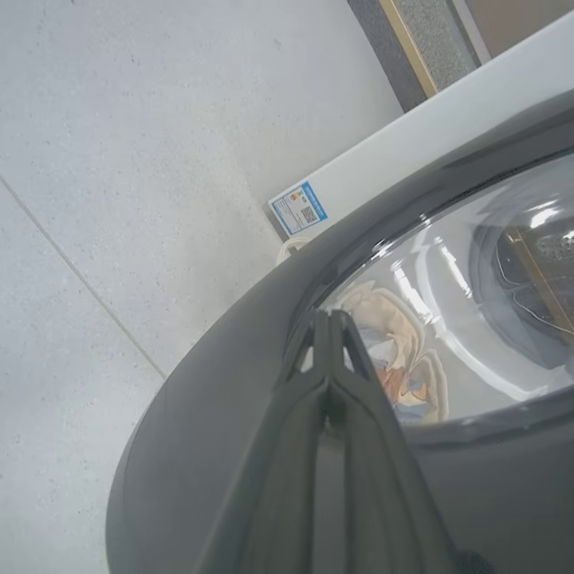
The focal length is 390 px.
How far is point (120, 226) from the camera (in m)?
0.61
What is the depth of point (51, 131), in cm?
57.1
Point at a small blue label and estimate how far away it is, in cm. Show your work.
Pixel: (297, 206)
Edge pixels: (289, 192), (308, 226)
Apparent size = sqrt((308 - 289)^2 + (226 - 192)^2) = 39 px
Actual size: about 6.6 cm
Depth = focal length * actual size / apparent size = 390 * 6.6 / 39 = 66.0 cm
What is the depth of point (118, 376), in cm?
56.3
